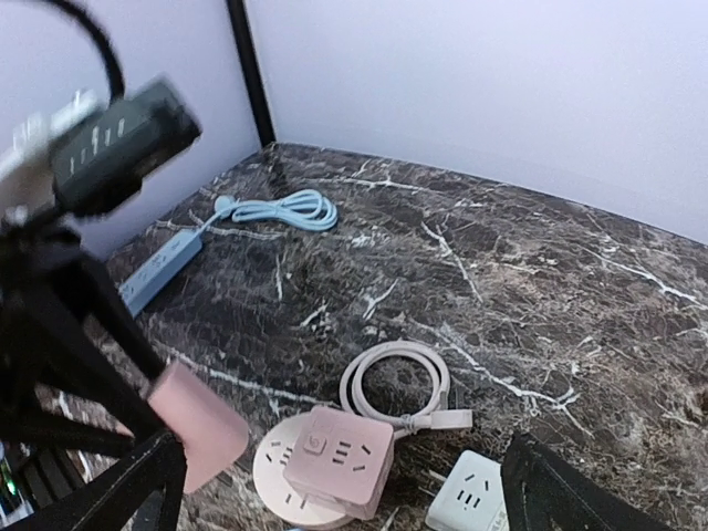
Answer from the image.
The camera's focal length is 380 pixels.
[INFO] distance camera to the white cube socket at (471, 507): 207mm
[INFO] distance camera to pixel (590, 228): 484mm
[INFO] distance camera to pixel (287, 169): 734mm
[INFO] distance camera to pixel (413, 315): 416mm
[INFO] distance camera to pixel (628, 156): 457mm
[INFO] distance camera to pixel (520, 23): 441mm
